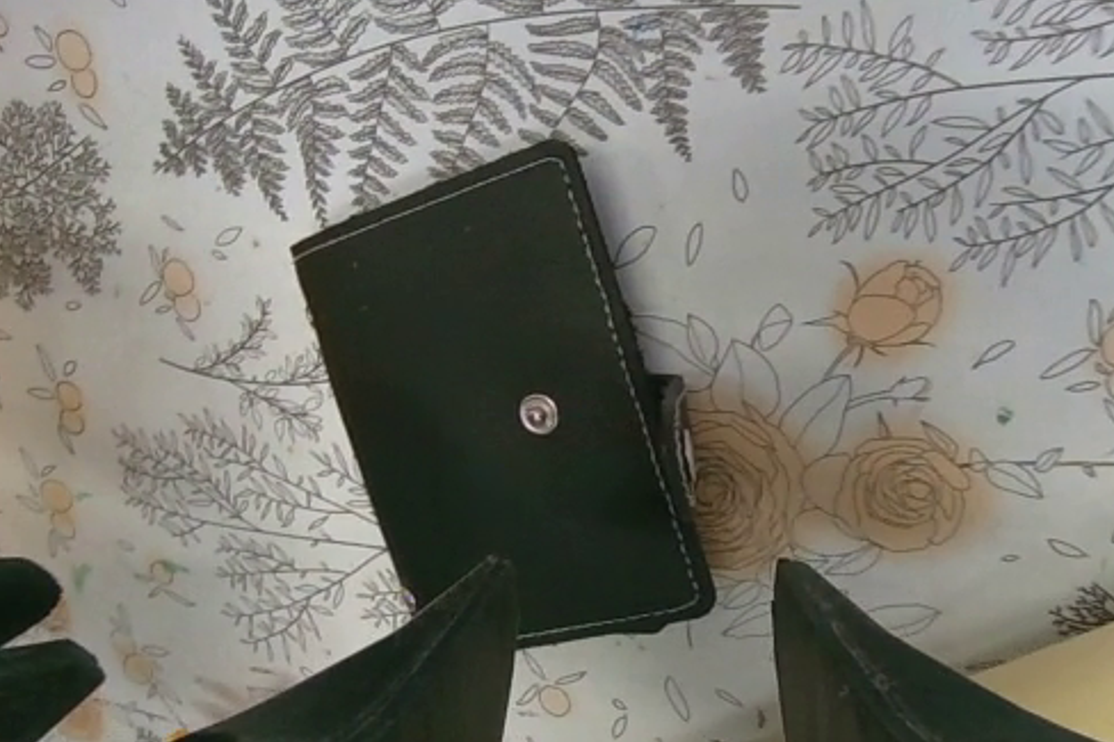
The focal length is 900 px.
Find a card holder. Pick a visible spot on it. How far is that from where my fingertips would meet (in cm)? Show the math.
Where the fingertips would meet: at (642, 582), depth ≈ 14.9 cm
Card holder: at (510, 425), depth ≈ 19.6 cm
Forward = object depth - fingertip depth = 19.6 - 14.9 = 4.7 cm
Right of the fingertips ≈ -2.9 cm
Down from the fingertips ≈ -2.8 cm
Total distance = sqrt(forward^2 + right^2 + down^2) = sqrt(4.7^2 + (-2.9)^2 + (-2.8)^2) = 6.2 cm
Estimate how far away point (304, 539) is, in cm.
24.9
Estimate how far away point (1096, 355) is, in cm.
17.0
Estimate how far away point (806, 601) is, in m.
0.122
